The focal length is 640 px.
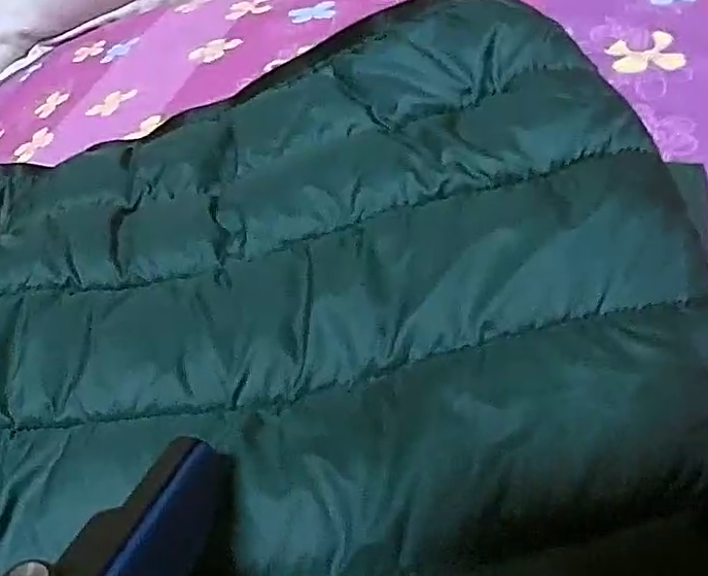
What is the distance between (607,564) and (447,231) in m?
0.084

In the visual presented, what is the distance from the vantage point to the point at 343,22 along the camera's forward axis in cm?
42.5

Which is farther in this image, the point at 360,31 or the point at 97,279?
the point at 360,31

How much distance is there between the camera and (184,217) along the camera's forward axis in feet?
0.603

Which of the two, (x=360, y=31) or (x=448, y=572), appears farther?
(x=360, y=31)

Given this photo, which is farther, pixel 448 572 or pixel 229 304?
pixel 229 304

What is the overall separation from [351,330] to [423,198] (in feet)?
0.142

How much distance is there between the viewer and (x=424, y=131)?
175 mm

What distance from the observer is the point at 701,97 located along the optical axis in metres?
0.272

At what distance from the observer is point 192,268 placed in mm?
170

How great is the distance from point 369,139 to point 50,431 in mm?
118

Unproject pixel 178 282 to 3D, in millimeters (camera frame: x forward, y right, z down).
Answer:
(167, -48, -1)

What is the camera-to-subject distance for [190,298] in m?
0.160

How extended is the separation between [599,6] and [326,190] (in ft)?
0.950

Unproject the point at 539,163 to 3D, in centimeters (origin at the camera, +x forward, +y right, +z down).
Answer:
(15.7, 4.8, -3.3)

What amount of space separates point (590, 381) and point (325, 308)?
61 mm

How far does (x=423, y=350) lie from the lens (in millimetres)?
135

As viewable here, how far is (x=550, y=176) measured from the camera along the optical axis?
0.153m

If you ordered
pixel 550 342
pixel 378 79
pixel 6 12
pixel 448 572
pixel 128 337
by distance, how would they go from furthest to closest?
pixel 6 12, pixel 378 79, pixel 128 337, pixel 550 342, pixel 448 572

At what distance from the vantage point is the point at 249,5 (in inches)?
19.72

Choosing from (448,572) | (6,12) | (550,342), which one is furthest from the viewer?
(6,12)

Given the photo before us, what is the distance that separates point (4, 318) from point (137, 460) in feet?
0.232

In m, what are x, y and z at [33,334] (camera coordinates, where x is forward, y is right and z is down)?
(0.160, -0.091, 0.013)
